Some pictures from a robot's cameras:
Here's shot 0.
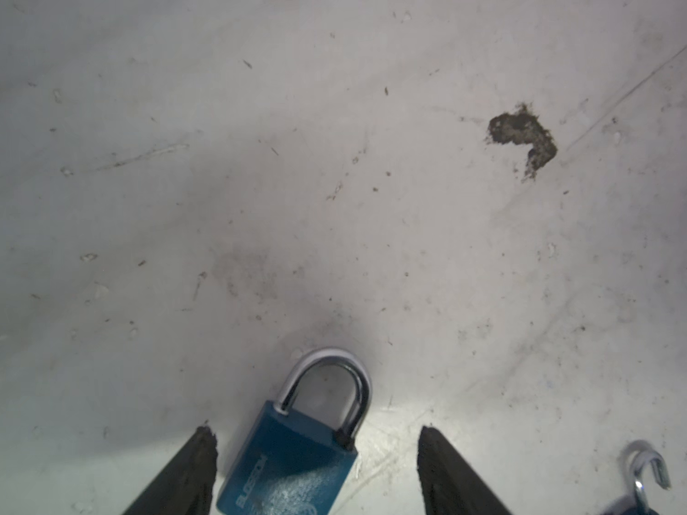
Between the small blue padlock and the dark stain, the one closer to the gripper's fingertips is the small blue padlock.
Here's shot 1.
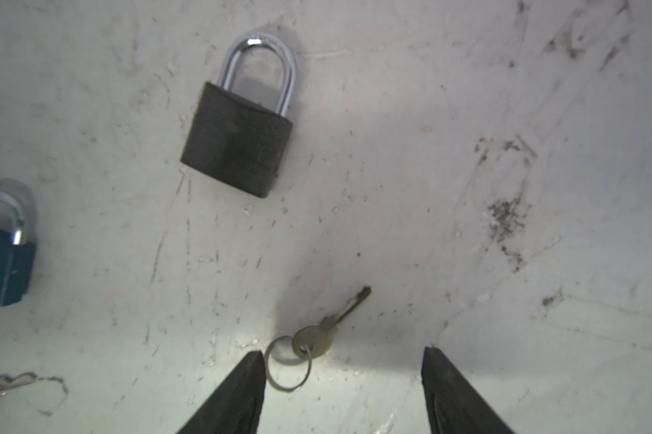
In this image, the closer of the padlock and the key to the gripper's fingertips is the key.
